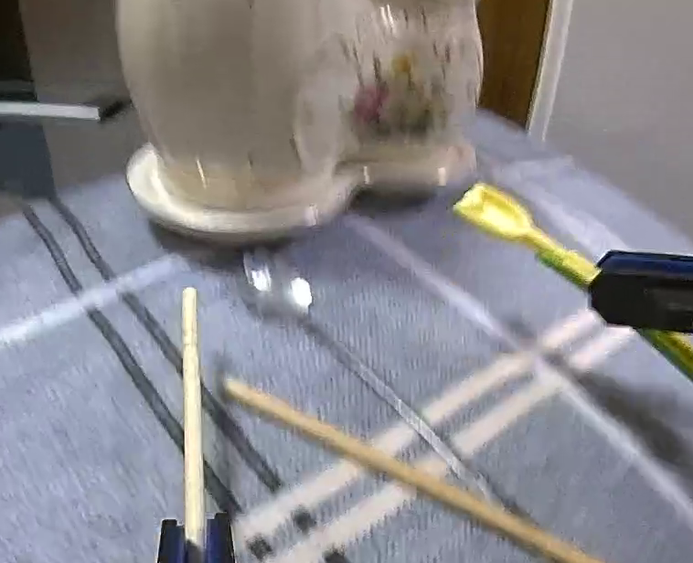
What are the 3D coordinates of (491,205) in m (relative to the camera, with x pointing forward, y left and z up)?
(0.192, -0.051, 0.028)

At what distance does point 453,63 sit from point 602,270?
0.390ft

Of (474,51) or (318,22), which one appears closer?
(318,22)

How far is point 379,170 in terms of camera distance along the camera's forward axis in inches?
10.61

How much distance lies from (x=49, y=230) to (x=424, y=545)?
0.693ft

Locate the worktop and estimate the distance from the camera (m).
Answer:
(15, 436), 0.150 m

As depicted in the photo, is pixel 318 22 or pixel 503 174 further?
pixel 503 174

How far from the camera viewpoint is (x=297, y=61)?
0.187m

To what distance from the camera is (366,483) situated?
0.159m

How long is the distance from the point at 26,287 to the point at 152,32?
117 millimetres

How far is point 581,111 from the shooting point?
0.426m

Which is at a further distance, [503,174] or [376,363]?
[503,174]

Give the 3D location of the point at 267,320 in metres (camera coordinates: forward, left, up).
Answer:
(0.210, 0.030, -0.015)

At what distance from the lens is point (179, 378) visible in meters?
0.180

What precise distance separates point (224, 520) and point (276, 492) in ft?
0.140

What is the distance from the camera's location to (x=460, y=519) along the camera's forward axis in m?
0.154

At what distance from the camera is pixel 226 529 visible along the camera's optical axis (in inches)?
4.23

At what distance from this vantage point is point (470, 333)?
0.222 meters

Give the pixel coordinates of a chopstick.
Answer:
[191,436]
